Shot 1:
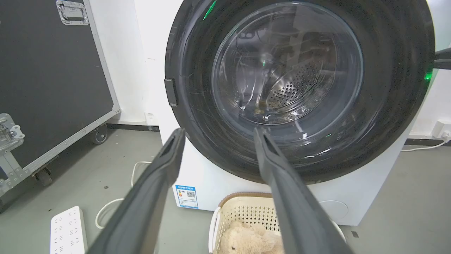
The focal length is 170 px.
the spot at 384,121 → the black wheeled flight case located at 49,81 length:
1159 millimeters
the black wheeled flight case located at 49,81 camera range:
722 millimeters
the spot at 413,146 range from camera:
907 millimeters
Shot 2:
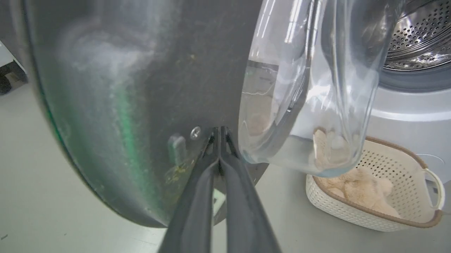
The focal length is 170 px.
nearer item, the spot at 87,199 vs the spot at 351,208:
The spot at 351,208
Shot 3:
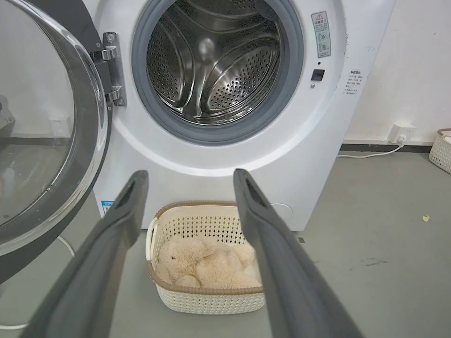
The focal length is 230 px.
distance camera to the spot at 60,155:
335 millimeters
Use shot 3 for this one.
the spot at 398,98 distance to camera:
1111 millimeters
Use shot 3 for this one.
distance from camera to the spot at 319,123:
524 millimeters
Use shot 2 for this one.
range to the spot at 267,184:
597 millimeters
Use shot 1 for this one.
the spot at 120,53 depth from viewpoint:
977 millimeters
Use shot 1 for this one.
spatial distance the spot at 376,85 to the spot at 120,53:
1153 millimeters
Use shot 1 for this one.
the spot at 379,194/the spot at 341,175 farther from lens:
The spot at 379,194
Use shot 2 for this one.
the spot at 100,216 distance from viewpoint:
575 millimeters
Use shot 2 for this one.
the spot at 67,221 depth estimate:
556 millimeters
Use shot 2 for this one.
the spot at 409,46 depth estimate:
577 millimeters
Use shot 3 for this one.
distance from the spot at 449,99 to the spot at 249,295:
1343 millimeters
